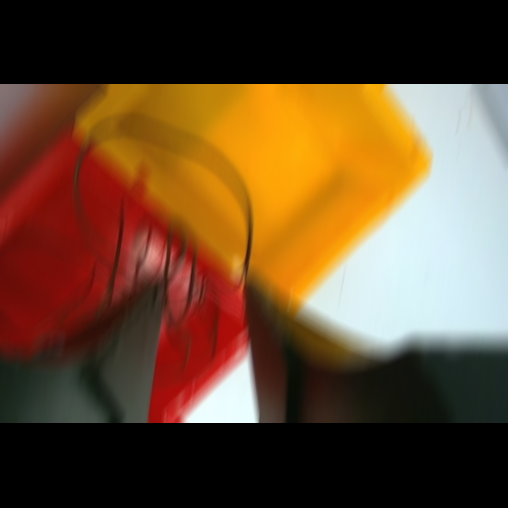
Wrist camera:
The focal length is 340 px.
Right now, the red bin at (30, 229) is 130 mm from the gripper tips.
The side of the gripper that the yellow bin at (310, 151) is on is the right.
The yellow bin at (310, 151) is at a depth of 238 mm.
